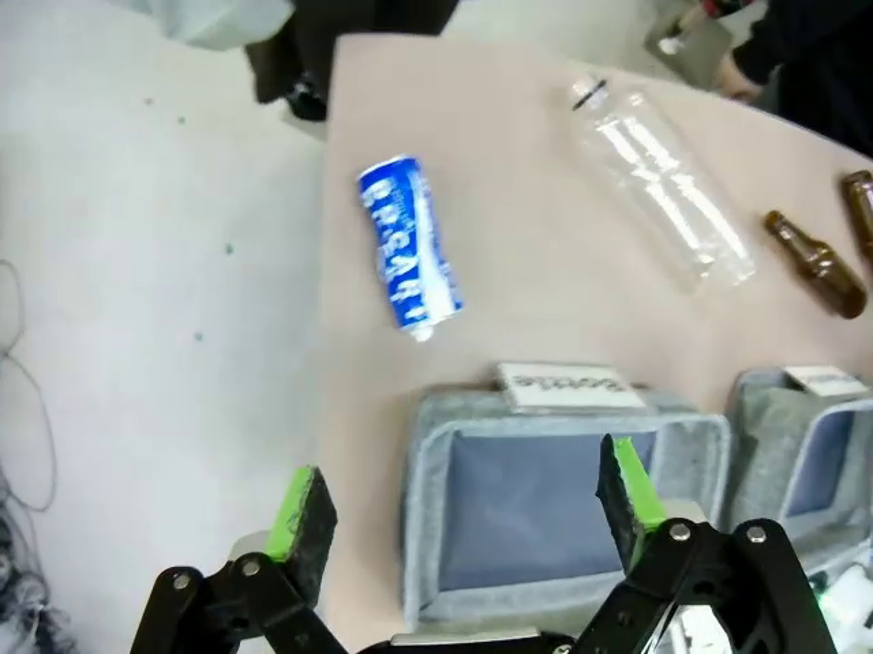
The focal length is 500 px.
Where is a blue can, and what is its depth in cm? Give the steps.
Pixel: (396, 194)
Endpoints: (384, 161), (432, 328)
Apparent span = √((432 − 384)² + (328 − 161)²) = 174 px
Physical span ≈ 13.1 cm
Depth = focal length × physical span ÷ apparent span = 500 × 13.1 ÷ 174 = 37.6 cm
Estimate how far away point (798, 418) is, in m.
0.37
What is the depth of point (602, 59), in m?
1.34
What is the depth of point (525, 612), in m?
0.44
